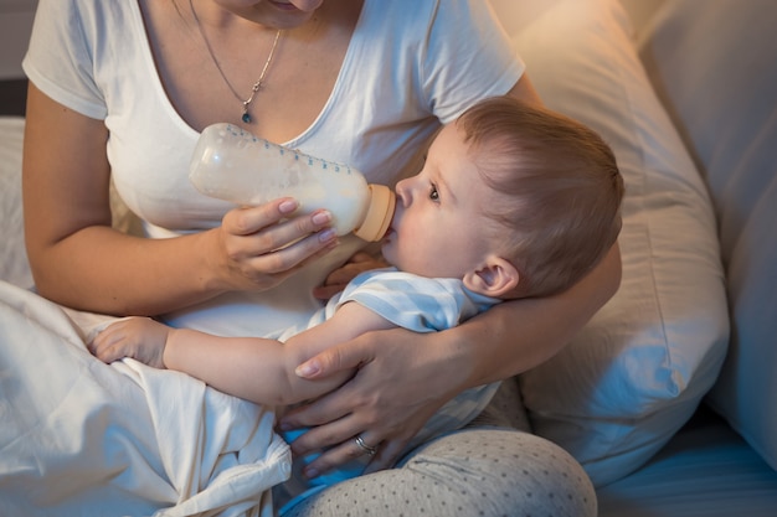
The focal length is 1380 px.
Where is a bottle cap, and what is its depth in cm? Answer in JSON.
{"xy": [377, 213], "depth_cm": 108.3}
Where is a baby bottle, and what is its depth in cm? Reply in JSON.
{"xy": [288, 175], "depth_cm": 102.6}
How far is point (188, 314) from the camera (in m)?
1.19
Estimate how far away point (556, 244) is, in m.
1.09
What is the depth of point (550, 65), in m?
1.49
